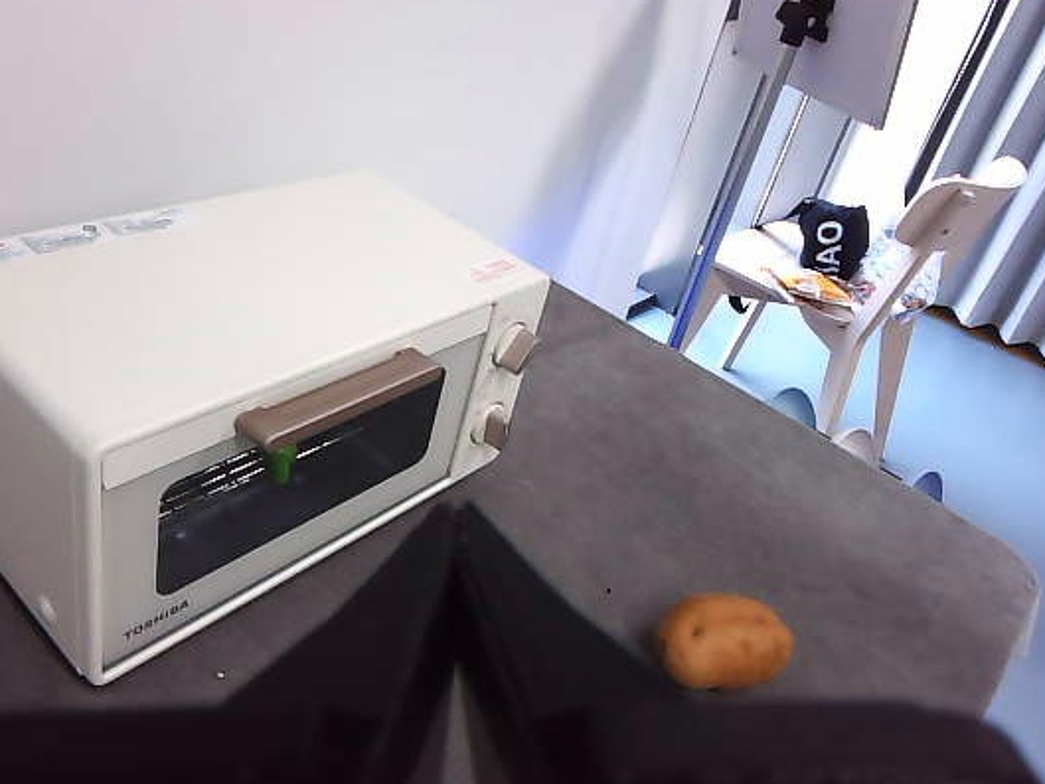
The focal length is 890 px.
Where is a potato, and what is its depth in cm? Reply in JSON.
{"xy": [725, 638], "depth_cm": 59.9}
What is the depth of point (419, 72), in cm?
102.6
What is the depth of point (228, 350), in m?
0.496
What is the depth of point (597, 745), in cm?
5.4
